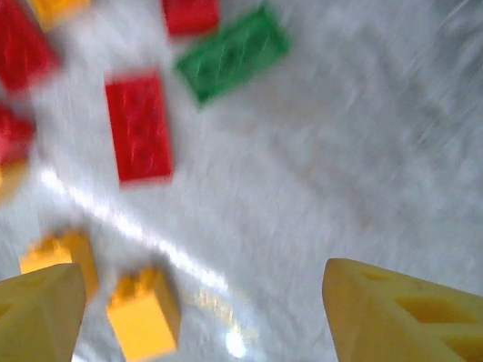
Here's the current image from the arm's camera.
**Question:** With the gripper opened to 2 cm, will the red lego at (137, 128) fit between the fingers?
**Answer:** Nope.

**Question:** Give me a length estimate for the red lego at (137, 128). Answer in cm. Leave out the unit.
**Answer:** 6.4

